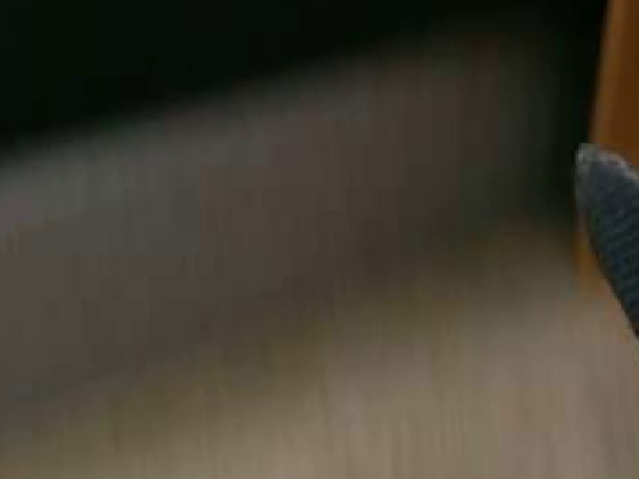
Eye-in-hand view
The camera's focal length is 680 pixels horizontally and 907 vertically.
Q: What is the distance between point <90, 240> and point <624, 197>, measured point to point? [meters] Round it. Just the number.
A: 0.48
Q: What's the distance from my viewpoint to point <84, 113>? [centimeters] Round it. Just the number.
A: 49
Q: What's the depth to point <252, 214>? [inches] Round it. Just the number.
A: 23
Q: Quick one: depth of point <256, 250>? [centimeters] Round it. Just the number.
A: 59
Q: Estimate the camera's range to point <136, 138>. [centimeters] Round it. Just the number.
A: 51
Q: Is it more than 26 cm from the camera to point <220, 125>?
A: Yes
